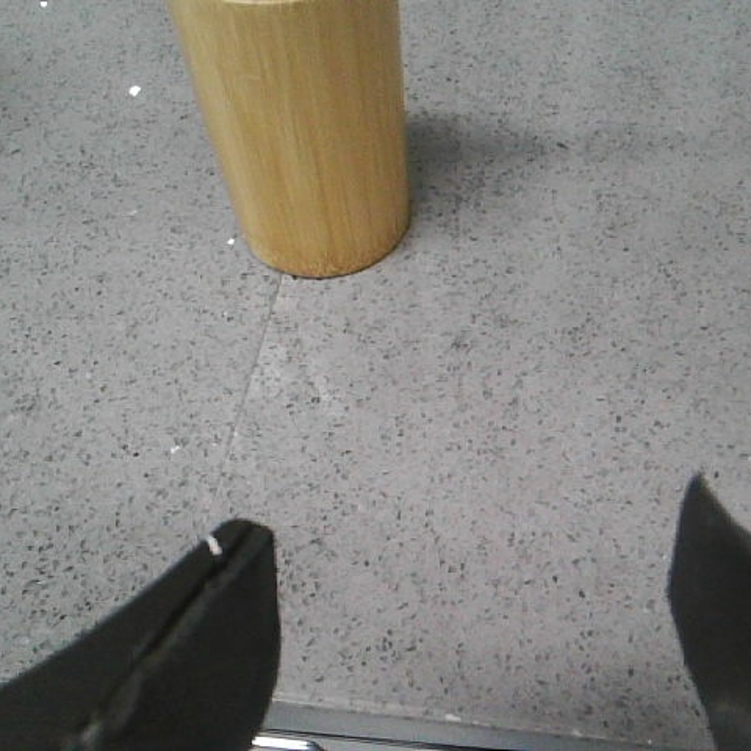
Prompt: Please tell me the depth of the wooden cylinder at pixel (x=291, y=135) as seen from the camera.
1: 0.280 m
2: 0.433 m
Response: 1

Prompt: Which direction and how far sideways to align the fingertips with the wooden cylinder at pixel (x=291, y=135)?
1: 0.064 m left
2: 0.064 m right
Response: 1

Prompt: How far above or below the gripper's pointing line does the wooden cylinder at pixel (x=291, y=135) sit in the in-hand camera?
1: 0.048 m up
2: 0.048 m down
Response: 1

